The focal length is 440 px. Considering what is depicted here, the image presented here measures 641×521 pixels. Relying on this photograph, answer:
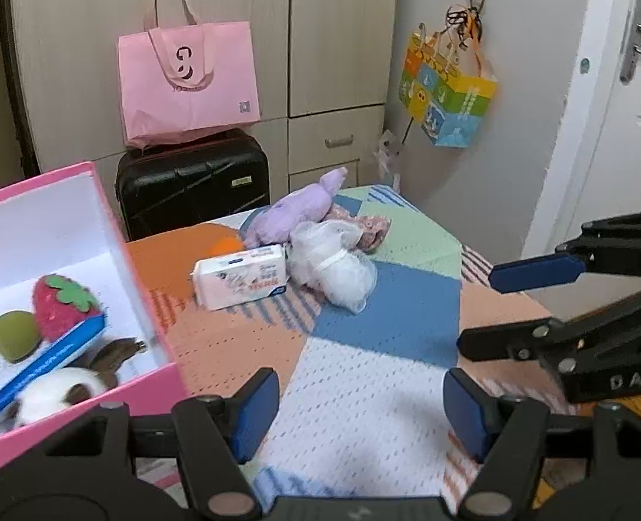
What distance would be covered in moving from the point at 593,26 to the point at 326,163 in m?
0.90

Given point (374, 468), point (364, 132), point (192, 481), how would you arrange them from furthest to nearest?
point (364, 132)
point (374, 468)
point (192, 481)

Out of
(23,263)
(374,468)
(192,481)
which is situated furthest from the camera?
(23,263)

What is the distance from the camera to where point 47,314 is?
1.030 ft

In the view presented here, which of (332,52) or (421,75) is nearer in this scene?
(421,75)

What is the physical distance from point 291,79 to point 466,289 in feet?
3.08

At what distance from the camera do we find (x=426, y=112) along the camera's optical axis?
40.12 inches

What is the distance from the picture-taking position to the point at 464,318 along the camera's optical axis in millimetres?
378

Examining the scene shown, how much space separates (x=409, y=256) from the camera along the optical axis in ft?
1.48

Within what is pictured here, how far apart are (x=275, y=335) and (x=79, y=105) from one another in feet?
2.88

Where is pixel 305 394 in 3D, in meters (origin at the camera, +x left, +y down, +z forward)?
(0.012, 0.099, 0.315)

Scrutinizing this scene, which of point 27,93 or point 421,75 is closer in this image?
point 27,93

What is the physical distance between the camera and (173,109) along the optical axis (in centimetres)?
90.2

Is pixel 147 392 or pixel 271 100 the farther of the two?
pixel 271 100

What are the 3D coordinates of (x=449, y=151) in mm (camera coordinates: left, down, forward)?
(-350, -303, 1146)

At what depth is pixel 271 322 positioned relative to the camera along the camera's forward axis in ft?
1.22

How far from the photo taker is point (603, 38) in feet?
2.22

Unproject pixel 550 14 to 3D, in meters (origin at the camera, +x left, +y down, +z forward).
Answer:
(-0.461, -0.516, 0.711)

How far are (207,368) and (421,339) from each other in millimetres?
178

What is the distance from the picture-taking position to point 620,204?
1010 mm

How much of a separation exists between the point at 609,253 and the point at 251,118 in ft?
2.97

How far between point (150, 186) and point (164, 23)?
0.40 metres

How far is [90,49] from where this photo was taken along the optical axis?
2.745 ft
